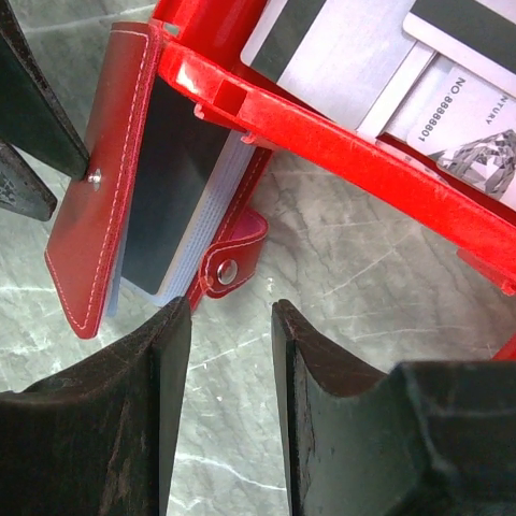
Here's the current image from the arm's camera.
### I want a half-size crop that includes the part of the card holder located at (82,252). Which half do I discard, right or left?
right

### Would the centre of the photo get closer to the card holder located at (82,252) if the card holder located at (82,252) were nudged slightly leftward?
no

